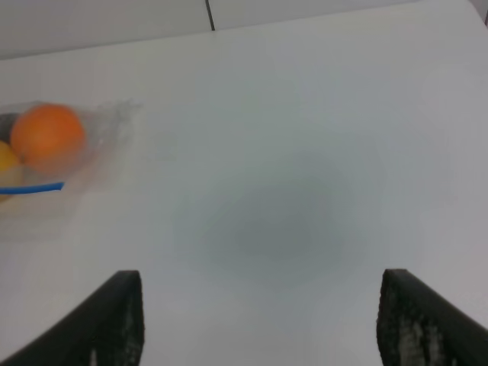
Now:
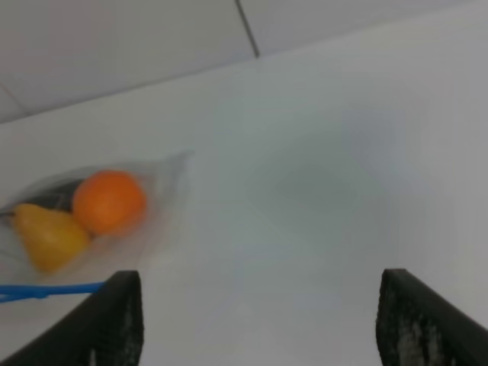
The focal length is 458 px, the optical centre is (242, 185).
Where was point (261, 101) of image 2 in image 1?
[210, 69]
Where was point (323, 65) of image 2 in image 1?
[272, 45]
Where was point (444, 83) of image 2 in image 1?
[376, 69]
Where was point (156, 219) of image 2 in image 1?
[94, 161]
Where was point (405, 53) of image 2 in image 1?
[345, 43]
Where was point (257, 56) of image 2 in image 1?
[213, 31]
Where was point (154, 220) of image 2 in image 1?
[92, 162]
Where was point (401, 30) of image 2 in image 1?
[344, 24]
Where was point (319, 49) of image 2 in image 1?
[270, 32]
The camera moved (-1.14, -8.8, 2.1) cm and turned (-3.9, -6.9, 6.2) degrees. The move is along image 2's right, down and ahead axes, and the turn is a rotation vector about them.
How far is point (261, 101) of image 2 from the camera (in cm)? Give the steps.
Same point in image 1: (210, 69)
Lens distortion: small
Corrected for the turn = (210, 69) rotated by (3.9, 6.9, -6.2) degrees = (251, 37)
Parallax in y = 37 - 101 = -64 px
Pixels from centre = 37 - 185 = -148 px
Depth = (focal length · move down - pixels from centre · move ahead) / parallax = (458 · (-8.8) - (-148) · 2.1) / (-64) = (-4030.4 - (-310.8)) / (-64) = -3719.6 / (-64) = 58.1 cm
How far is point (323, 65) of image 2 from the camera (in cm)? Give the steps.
Same point in image 1: (272, 45)
Lens distortion: small
Corrected for the turn = (272, 45) rotated by (3.9, 6.9, -6.2) degrees = (312, 2)
Parallax in y = 2 - 65 = -63 px
Pixels from centre = 2 - 185 = -183 px
Depth = (focal length · move down - pixels from centre · move ahead) / parallax = (458 · (-8.8) - (-183) · 2.1) / (-63) = (-4030.4 - (-384.3)) / (-63) = -3646.1 / (-63) = 57.9 cm
